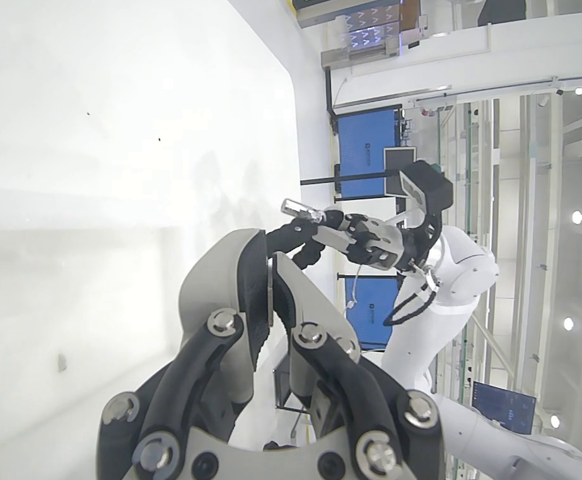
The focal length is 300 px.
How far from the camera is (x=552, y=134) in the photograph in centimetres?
434.2

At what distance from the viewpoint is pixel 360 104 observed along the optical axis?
4301 mm

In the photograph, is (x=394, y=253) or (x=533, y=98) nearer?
(x=394, y=253)

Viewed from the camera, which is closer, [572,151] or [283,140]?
[283,140]

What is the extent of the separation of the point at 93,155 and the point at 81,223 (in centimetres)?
5.7

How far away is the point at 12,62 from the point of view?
0.560ft

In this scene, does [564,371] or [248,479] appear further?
[564,371]

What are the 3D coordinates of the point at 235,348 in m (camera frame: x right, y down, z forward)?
(-0.016, 0.032, 0.087)

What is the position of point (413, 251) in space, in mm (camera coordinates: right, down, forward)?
(164, 15, 414)

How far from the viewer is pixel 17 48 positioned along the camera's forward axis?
0.568 ft

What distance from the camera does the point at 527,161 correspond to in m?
4.679

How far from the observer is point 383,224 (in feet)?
1.415

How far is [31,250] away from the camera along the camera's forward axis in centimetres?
17.3

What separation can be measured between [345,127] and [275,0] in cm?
200.0

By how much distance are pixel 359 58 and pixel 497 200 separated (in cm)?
329.3

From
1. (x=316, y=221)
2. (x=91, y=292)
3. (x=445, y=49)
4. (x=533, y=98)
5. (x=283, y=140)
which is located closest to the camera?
(x=91, y=292)

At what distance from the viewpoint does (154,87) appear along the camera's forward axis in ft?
0.968

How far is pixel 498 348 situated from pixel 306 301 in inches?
264.42

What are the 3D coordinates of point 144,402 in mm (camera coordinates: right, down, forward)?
(-38, 42, 72)

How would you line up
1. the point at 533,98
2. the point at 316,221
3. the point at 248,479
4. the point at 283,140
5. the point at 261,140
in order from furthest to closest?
the point at 533,98, the point at 283,140, the point at 261,140, the point at 316,221, the point at 248,479

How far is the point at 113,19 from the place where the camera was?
9.72 inches

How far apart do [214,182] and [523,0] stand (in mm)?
5227

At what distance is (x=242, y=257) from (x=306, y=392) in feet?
0.166
